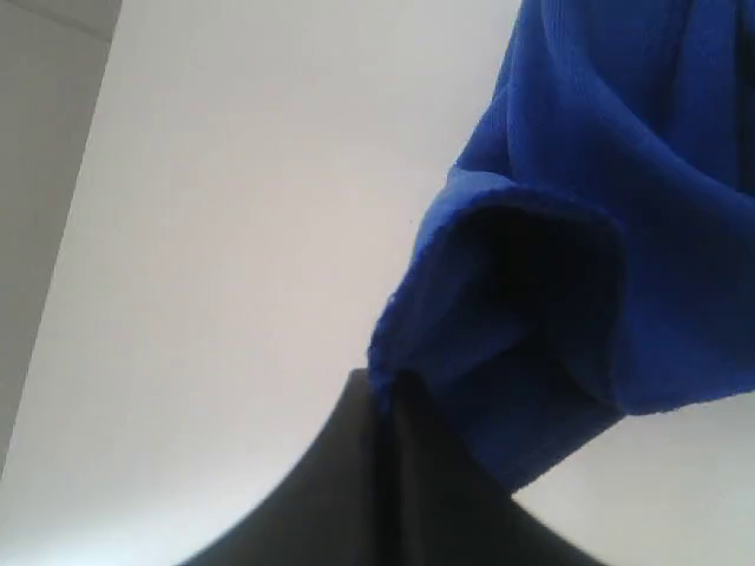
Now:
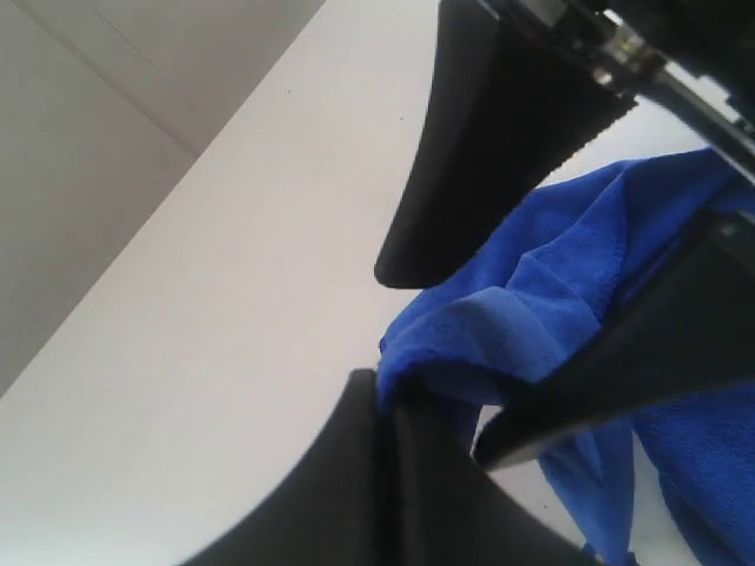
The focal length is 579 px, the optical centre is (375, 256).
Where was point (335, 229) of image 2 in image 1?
[308, 58]
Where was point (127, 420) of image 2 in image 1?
[157, 381]
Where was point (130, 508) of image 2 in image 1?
[194, 479]
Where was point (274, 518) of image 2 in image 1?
on the gripper
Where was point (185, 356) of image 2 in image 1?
[191, 288]
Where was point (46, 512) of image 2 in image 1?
[113, 504]
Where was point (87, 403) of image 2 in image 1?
[111, 375]
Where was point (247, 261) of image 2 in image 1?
[217, 146]
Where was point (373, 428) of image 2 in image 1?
on the gripper
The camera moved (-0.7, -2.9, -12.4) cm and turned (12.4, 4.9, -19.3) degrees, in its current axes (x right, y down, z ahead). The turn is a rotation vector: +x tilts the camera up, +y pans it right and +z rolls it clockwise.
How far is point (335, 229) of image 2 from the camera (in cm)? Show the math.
Match in image 1: (308, 58)
Lens distortion: small
Corrected for the turn = (308, 58) rotated by (-12.4, -4.9, 19.3) degrees = (309, 169)
Shift in y = 169 - 229 = -60 px
Pixels from centre = 169 - 256 = -87 px
Depth = (focal length × move down - pixels from centre × move ahead) / shift = (579 × (-2.9) - (-87) × (-12.4)) / (-60) = (-1679.1 - 1078.8) / (-60) = -2757.9 / (-60) = 46.0 cm
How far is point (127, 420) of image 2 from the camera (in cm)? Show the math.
Match in image 1: (157, 381)
Lens distortion: small
Corrected for the turn = (157, 381) rotated by (-12.4, -4.9, 19.3) degrees = (29, 427)
Shift in x = 29 - 127 = -98 px
Pixels from centre = 29 - 375 = -346 px
Depth = (focal length × move right - pixels from centre × move ahead) / shift = (579 × (-0.7) - (-346) × (-12.4)) / (-98) = (-405.3 - 4290.4) / (-98) = -4695.7 / (-98) = 47.9 cm
